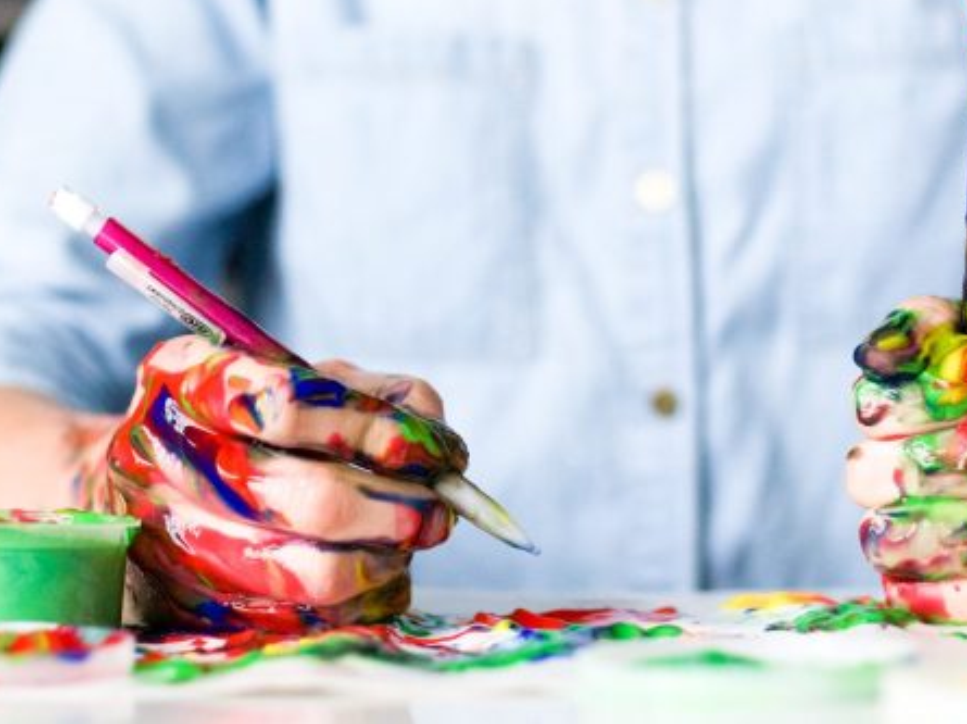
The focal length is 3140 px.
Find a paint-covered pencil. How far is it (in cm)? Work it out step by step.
Location: (242, 335)
Edge pixels: (51, 196), (537, 548)
Size in pixels = sqrt((537 - 51)**2 + (548 - 196)**2) = 600 px
Real size ~ 16.9 cm
Depth = focal length * real size / size in pixels = 3140 * 16.9 / 600 = 88.4 cm
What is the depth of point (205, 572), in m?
0.859
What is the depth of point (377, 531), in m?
0.853
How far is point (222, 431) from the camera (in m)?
0.863
